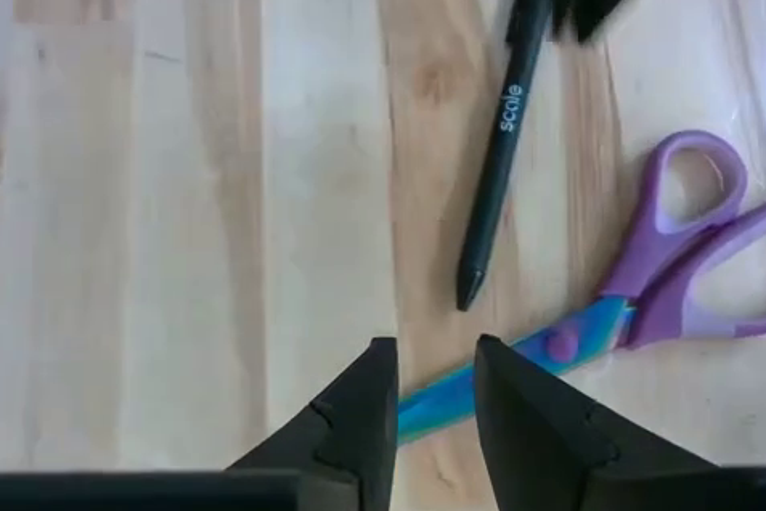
Passing an item from the spot of the scissors near [643, 312] to the spot of the black pen near [485, 206], which image direction does it move: left or right?
A: right
B: left
B: left
Counting items across the picture from one side, which side, left or right, should you count from for the scissors near [643, 312] to be counted after the black pen near [485, 206]?
A: right
B: left
B: left
